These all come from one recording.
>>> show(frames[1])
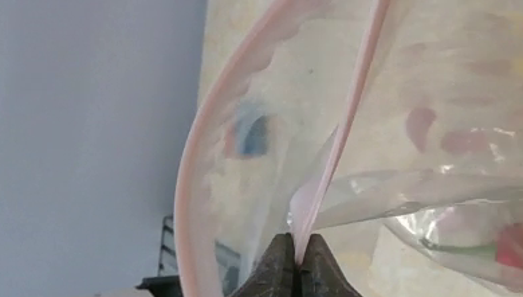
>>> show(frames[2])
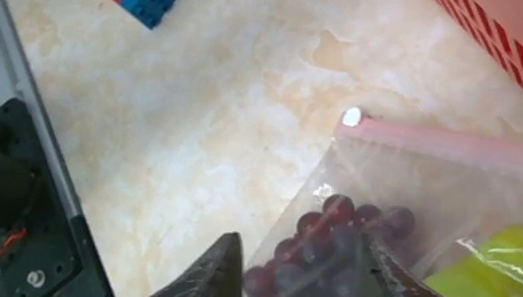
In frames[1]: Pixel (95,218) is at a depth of 0.828 m.
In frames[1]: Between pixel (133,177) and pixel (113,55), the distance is 0.171 m.
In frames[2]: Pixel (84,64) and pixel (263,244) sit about 0.264 m from each other.
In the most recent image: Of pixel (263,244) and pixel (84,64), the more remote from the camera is pixel (84,64).
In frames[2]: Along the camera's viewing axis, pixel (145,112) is 0.503 m out.
